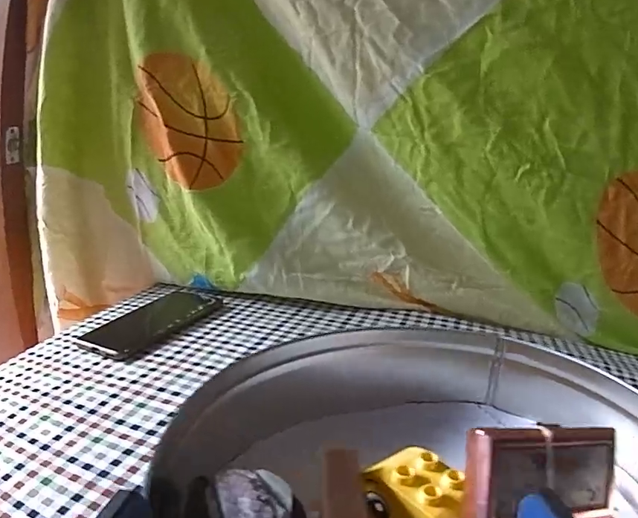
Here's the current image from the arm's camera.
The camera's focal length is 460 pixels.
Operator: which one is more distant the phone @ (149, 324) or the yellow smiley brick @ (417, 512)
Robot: the phone
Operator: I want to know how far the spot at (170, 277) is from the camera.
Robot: around 54.5 cm
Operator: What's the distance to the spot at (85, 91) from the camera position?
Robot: around 50.0 cm
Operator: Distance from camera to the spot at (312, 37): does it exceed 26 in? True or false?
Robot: false
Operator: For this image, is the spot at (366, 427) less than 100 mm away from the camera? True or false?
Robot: false
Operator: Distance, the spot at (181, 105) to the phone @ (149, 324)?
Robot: around 24.3 cm
